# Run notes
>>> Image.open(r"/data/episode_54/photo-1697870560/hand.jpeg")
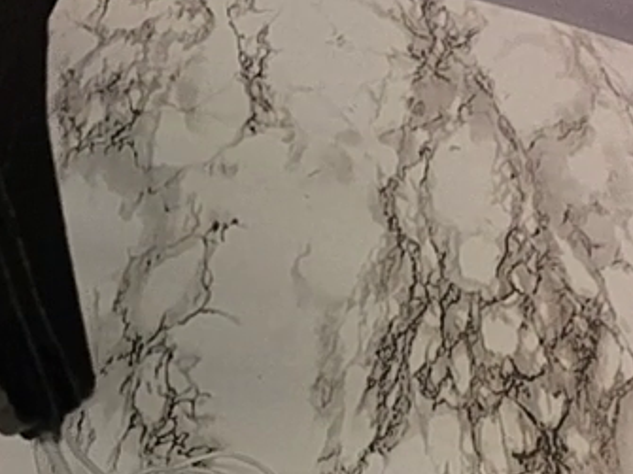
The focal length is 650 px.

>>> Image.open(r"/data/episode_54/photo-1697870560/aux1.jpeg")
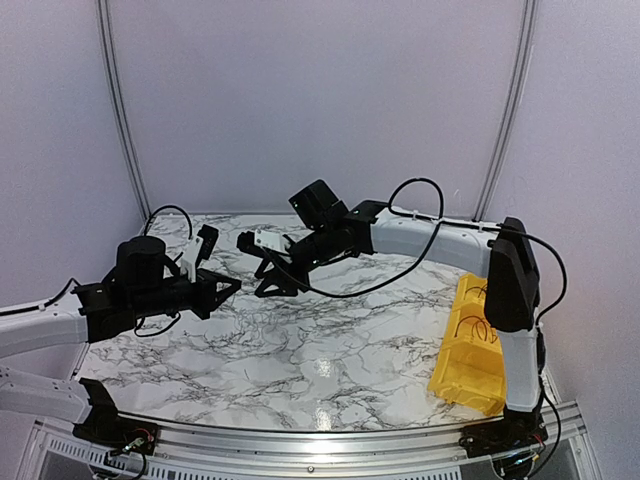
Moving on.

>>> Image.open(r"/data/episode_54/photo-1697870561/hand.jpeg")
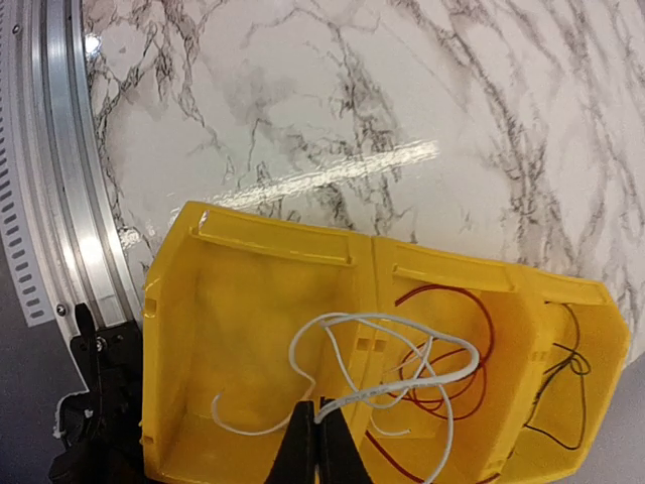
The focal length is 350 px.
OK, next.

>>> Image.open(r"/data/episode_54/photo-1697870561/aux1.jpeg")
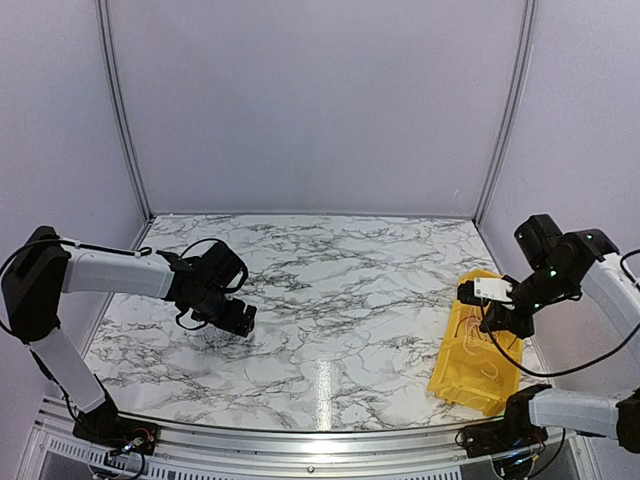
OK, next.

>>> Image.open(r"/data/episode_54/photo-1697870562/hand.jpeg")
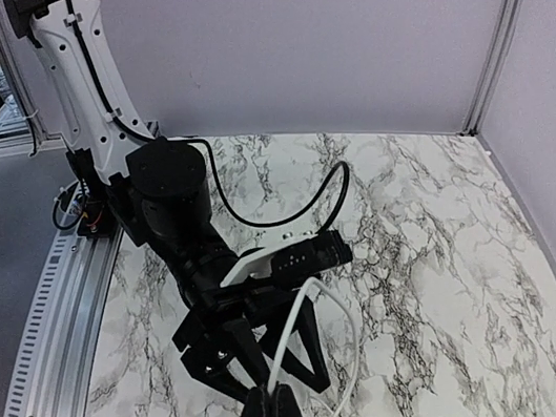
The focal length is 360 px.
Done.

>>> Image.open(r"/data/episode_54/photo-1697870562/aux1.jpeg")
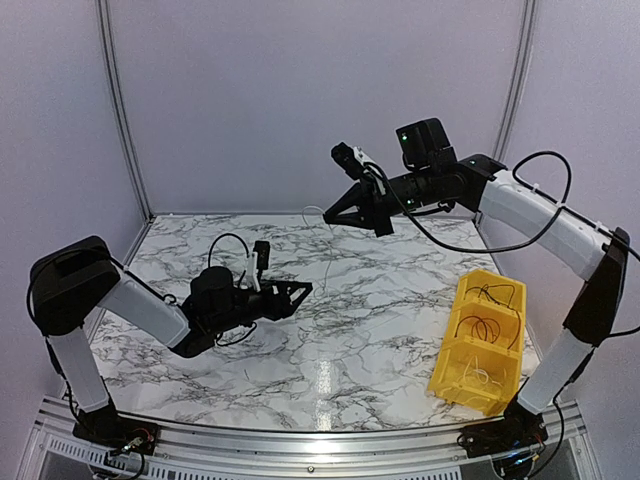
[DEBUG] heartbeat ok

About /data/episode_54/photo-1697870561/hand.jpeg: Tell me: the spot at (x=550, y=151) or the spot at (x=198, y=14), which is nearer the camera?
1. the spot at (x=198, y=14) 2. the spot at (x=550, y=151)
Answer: 1
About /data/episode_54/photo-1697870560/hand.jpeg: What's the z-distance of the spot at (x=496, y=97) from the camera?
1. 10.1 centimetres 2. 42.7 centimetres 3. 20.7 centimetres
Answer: 2
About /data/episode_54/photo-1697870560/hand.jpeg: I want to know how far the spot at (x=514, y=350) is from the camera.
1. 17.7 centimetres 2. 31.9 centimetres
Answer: 2
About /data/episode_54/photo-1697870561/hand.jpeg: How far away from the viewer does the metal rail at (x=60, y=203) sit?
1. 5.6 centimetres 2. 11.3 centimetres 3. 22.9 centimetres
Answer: 3
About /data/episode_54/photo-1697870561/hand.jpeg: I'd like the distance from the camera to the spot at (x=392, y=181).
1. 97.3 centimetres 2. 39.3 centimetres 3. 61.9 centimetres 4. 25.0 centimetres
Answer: 4
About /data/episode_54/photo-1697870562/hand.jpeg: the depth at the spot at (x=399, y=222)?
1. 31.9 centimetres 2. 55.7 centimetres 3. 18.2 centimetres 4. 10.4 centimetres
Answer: 2
